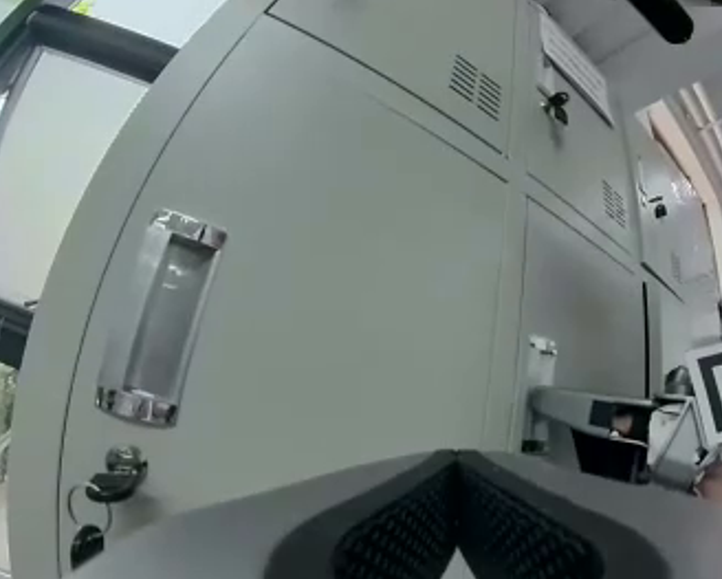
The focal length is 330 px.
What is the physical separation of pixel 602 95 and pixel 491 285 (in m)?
0.547

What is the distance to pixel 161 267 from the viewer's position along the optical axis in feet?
0.585

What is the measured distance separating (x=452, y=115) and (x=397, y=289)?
18.4 centimetres

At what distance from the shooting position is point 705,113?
266.9 centimetres

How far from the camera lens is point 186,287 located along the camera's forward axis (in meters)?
0.181

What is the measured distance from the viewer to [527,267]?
286mm

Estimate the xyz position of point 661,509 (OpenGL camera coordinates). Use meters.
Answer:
(0.062, -0.050, -0.045)

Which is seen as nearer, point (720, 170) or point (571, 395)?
point (571, 395)

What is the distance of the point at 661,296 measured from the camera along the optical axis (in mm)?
420

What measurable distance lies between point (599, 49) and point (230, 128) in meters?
2.016

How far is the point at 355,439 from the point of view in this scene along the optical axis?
198mm

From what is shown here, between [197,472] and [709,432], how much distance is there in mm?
293

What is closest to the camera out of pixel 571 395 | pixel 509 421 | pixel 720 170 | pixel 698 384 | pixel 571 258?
pixel 698 384

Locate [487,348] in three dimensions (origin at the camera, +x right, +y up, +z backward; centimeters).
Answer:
(9.9, -4.9, -24.9)

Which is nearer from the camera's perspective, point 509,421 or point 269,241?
point 269,241

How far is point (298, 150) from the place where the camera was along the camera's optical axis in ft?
0.723

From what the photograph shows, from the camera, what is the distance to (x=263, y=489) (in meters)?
0.174

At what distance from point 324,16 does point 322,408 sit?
1.011 feet

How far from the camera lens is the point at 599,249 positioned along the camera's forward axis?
13.83 inches

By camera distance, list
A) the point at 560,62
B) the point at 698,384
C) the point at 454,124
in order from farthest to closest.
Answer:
the point at 560,62 → the point at 454,124 → the point at 698,384

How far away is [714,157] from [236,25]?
663.7 centimetres

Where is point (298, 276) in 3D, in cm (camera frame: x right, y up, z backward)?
(-3.8, 0.8, -20.6)

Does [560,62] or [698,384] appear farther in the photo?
[560,62]
